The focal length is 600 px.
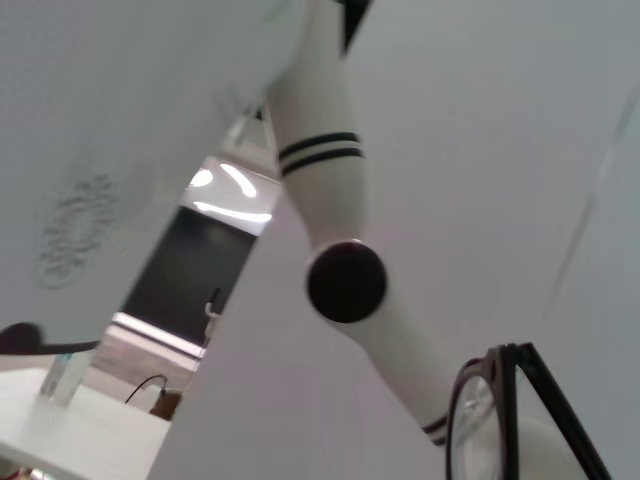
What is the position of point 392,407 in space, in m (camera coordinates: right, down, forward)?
(0.081, 0.205, 0.752)

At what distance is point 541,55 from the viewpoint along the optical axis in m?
0.84

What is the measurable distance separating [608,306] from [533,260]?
10.3 cm

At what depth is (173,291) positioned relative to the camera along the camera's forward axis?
4.20 m

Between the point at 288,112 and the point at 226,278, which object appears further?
the point at 226,278

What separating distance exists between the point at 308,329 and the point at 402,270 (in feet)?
0.47

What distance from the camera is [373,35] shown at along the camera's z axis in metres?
0.87

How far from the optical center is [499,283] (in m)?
0.77

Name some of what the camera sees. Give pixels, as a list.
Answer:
- glasses (492, 405)

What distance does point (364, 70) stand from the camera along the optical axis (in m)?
0.86

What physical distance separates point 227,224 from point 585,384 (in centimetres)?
367.4

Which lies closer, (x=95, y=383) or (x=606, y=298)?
(x=606, y=298)

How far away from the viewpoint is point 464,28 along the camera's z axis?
857 millimetres

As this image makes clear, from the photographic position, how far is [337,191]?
1.501ft

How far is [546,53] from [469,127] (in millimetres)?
150

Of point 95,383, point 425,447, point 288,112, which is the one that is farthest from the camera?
point 95,383

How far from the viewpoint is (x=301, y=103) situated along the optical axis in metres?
0.46

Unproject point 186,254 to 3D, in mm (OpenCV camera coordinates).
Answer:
(-980, 89, 4234)
